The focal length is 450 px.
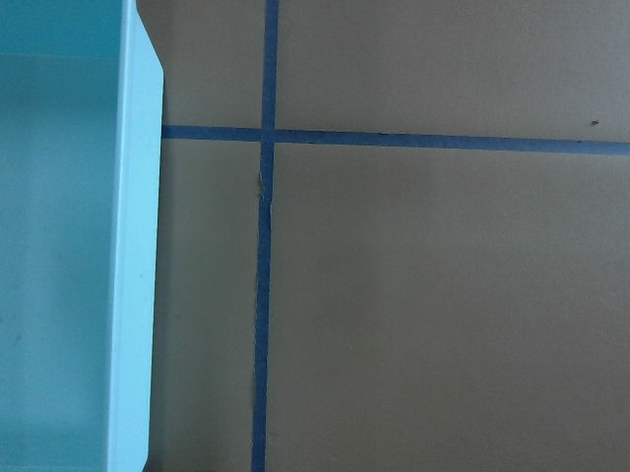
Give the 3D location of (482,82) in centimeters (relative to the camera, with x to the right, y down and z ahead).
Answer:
(13.2, -12.1, 36.1)

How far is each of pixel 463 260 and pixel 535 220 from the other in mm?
66

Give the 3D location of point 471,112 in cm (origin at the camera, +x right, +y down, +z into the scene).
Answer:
(12.2, -9.7, 36.0)

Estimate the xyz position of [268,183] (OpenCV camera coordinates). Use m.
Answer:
(-0.037, -0.039, 0.349)

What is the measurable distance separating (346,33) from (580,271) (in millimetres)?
264

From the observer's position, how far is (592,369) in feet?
1.184

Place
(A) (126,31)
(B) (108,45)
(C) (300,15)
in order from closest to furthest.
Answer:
(A) (126,31) < (B) (108,45) < (C) (300,15)

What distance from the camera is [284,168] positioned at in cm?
35.0

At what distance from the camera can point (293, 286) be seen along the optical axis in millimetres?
349

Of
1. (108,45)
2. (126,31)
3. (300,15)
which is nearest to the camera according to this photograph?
(126,31)

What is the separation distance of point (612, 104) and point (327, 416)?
33.8 cm

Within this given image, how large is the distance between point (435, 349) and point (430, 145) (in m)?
0.160

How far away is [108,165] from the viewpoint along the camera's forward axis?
34.0 cm

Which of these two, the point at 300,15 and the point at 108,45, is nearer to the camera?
the point at 108,45

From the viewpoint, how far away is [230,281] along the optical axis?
346mm

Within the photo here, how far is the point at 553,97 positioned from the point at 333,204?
0.198m

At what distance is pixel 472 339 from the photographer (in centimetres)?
35.6

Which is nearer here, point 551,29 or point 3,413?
point 3,413

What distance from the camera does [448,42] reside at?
0.361 m

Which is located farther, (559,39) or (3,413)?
(559,39)

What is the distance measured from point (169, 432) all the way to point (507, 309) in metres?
0.275

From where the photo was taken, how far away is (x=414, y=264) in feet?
1.164

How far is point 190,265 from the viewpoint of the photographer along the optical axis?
34.4 centimetres
